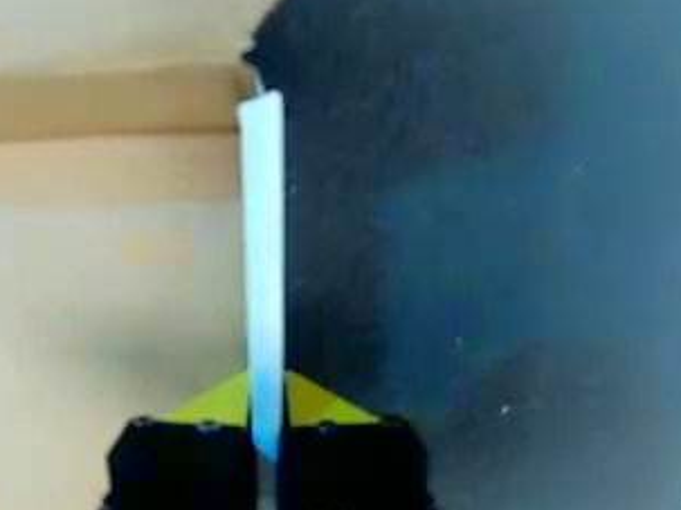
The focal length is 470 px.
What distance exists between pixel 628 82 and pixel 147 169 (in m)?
0.133

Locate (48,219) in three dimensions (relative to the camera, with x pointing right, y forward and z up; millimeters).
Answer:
(-70, 98, 7)

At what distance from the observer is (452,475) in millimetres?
126

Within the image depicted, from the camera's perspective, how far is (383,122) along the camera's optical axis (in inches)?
4.12

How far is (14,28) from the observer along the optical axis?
0.085 metres

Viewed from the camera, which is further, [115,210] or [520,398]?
[520,398]

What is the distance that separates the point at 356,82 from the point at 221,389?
73 mm

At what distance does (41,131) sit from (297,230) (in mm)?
65

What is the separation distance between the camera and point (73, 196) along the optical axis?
0.320ft

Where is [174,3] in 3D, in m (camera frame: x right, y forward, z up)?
(-0.038, 0.094, 0.059)

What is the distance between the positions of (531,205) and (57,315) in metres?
0.122

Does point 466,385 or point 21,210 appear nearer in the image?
point 21,210

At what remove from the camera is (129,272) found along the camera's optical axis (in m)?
0.103

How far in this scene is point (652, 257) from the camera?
12.2 centimetres

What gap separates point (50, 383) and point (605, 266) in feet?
0.508

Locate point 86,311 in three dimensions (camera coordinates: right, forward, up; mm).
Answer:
(-61, 103, -15)

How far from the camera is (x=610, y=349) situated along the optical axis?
12.6 centimetres

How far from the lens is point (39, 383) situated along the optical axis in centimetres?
10.4

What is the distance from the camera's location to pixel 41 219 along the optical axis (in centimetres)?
9.7

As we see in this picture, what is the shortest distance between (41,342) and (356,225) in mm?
85
